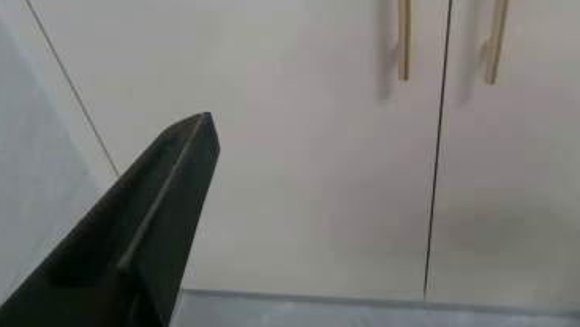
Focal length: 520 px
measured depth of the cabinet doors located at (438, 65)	46 cm
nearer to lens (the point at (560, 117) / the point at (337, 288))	the point at (560, 117)
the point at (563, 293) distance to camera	69 cm
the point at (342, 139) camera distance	55 cm
